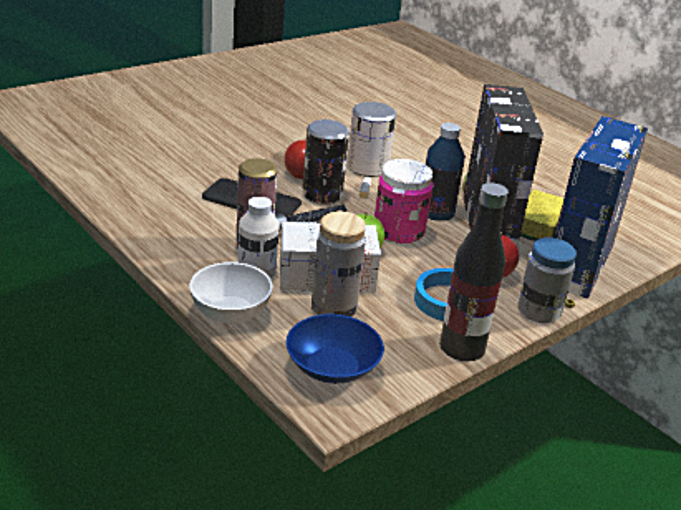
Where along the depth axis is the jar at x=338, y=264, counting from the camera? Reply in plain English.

In camera coordinates, the jar at x=338, y=264 has a depth of 1.09 m.

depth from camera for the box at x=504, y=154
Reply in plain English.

Along the camera's viewing axis, the box at x=504, y=154 is 1.23 m out.

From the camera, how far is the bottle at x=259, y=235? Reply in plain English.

The distance from the camera to the bottle at x=259, y=235 comes out to 1.17 m.

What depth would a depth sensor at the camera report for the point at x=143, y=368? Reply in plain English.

The point at x=143, y=368 has a depth from the camera of 1.99 m.

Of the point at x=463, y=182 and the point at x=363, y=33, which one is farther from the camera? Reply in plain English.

In this photo, of the point at x=363, y=33 and the point at x=463, y=182, the more distant one is the point at x=363, y=33.

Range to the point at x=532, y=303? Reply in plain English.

The distance from the camera to the point at x=532, y=303 comes out to 1.17 m.

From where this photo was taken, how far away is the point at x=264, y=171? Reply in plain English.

The camera depth at the point at x=264, y=171 is 1.19 m.

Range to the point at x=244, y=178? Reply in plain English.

In this image, the depth of the point at x=244, y=178 is roughly 1.19 m.

